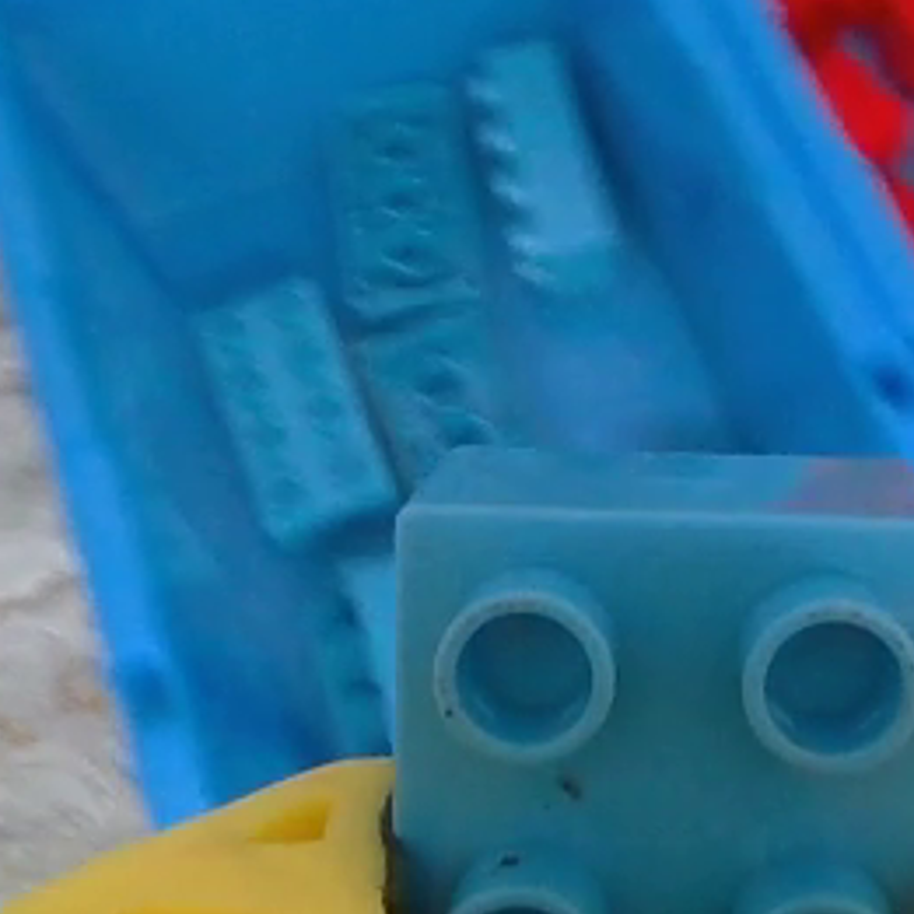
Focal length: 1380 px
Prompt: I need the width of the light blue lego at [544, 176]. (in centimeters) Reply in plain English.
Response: The width of the light blue lego at [544, 176] is 2.9 centimeters.

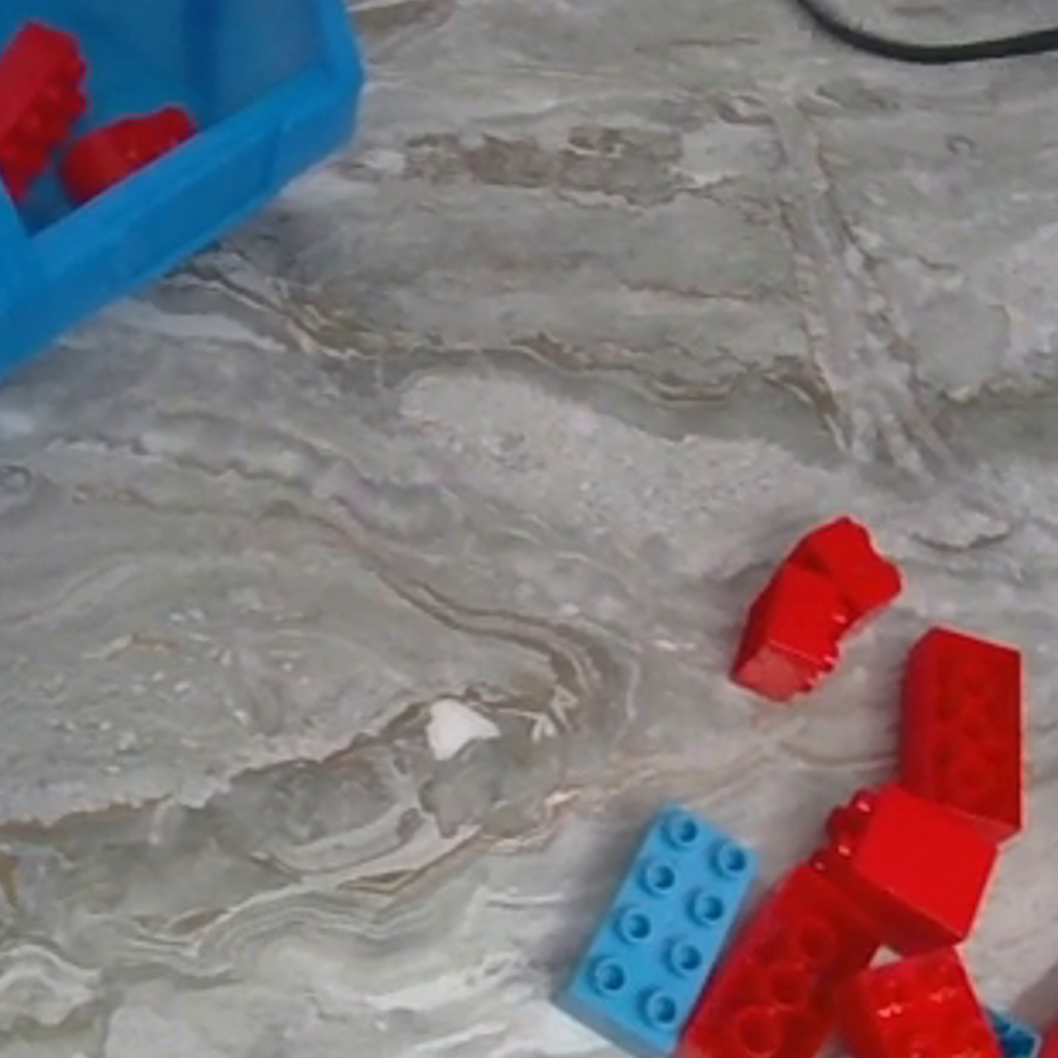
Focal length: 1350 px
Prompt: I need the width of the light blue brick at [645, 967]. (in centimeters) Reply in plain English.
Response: The width of the light blue brick at [645, 967] is 3.1 centimeters.

